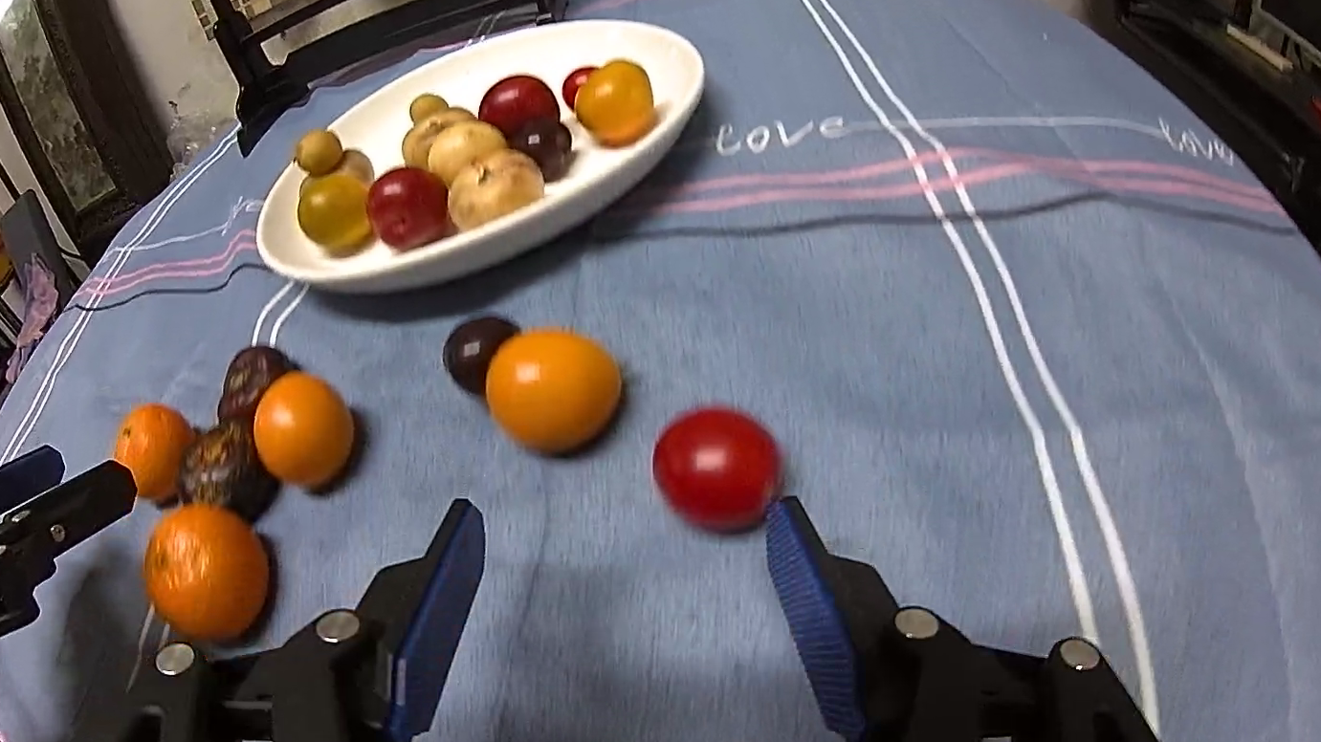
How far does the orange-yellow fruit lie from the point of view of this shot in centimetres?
15.9
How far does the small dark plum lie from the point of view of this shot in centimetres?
18.2
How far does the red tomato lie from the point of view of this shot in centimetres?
13.5
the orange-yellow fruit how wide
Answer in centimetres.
4.0
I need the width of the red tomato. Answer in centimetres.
3.2
